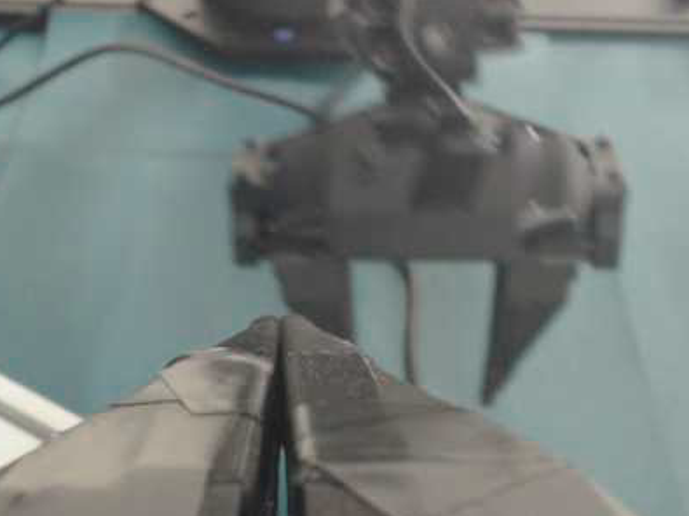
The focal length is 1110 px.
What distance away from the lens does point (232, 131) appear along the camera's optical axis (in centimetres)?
65.9

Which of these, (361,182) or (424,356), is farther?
(424,356)

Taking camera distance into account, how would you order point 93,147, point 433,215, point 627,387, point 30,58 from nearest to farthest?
point 433,215, point 627,387, point 93,147, point 30,58

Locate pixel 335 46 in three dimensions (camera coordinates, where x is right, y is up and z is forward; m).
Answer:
(-0.006, 0.134, 0.711)

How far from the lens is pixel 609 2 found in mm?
805

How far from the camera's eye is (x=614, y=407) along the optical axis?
50.8cm

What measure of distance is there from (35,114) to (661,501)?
1.370 feet

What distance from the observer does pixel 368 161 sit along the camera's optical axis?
364 mm

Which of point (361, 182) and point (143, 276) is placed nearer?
point (361, 182)

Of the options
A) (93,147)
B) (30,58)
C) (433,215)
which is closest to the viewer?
(433,215)

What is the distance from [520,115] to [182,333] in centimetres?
27.5

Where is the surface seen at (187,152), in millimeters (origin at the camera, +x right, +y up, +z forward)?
(-90, 61, 640)

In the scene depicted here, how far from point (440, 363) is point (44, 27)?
38.9 centimetres

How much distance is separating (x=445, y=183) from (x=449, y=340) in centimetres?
18.9

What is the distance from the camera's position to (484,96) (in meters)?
0.704

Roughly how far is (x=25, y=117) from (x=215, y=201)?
0.141 metres

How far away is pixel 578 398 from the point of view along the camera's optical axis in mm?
511

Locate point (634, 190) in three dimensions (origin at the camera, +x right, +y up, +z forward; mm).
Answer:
(163, 38, 637)

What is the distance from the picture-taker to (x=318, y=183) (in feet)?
1.211

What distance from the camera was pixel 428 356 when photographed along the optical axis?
0.526 metres

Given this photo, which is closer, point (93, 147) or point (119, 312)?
point (119, 312)

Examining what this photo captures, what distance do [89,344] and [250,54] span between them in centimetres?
26.5

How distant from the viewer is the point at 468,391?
511 millimetres
